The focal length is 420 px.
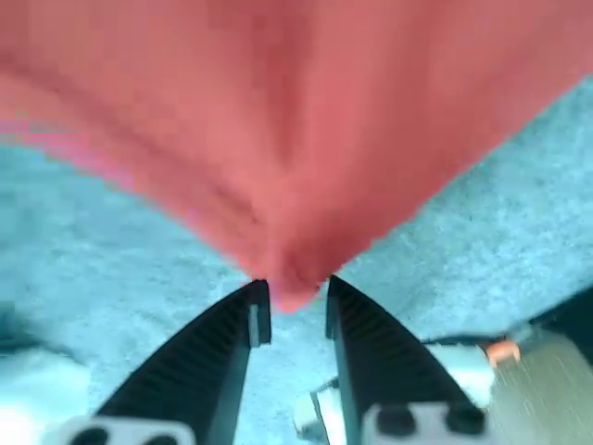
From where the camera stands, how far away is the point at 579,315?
0.227 metres

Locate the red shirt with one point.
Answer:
[306, 120]

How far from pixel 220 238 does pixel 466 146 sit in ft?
0.279

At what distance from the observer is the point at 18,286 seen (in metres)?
0.143

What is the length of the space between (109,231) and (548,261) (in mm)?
191

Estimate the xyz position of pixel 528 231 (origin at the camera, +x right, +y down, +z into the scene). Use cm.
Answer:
(9.9, 0.3, 17.8)

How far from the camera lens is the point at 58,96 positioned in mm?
99

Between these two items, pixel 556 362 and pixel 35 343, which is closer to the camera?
pixel 35 343

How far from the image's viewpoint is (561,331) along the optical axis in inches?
9.19

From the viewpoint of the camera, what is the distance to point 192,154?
0.117m

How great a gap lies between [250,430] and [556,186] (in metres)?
0.217

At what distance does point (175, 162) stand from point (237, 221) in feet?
0.093

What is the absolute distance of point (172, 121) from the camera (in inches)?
4.29

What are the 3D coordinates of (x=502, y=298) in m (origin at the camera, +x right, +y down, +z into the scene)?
(0.106, 0.038, 0.214)

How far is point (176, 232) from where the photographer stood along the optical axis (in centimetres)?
14.0

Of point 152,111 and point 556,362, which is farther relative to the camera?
point 556,362

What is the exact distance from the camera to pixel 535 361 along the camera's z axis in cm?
36.4
